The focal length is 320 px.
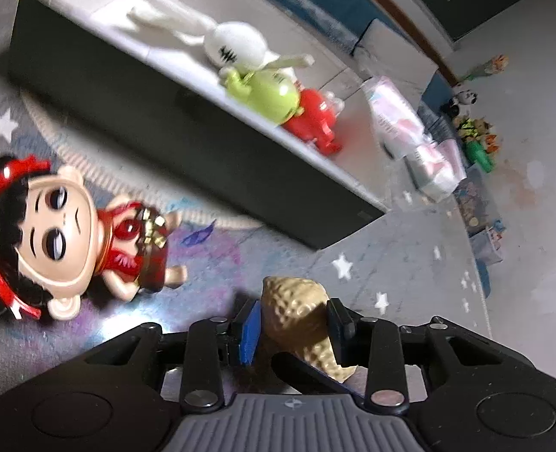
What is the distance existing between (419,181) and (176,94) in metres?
0.443

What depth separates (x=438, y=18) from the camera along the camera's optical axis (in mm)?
2203

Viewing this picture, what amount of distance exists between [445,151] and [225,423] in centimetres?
59.2

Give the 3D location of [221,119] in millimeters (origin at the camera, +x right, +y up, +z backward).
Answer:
(-30, 55, -158)

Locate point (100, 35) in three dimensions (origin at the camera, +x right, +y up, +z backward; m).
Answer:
(-0.088, 0.092, -0.117)

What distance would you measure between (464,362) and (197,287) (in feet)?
0.474

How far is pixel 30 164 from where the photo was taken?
0.104m

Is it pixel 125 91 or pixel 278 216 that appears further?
pixel 278 216

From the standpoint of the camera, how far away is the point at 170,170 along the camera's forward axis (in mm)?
200

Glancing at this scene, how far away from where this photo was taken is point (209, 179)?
0.655 ft

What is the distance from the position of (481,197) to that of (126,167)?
79.82 inches

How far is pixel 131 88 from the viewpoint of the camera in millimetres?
144

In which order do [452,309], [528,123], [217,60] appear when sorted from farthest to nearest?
[528,123]
[452,309]
[217,60]

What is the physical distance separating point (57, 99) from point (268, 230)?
0.576 feet

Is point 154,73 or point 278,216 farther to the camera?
point 278,216

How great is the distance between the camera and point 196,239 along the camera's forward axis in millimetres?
192

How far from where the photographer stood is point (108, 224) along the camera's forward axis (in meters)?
0.118

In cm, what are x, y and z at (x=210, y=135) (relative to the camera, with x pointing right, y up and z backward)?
(-3.8, 5.0, -16.8)

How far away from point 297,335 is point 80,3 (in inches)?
11.02

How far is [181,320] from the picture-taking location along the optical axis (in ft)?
0.536

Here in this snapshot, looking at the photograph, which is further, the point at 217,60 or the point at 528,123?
the point at 528,123

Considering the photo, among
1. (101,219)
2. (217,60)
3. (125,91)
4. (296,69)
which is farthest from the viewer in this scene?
(296,69)

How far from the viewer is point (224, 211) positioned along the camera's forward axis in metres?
0.216
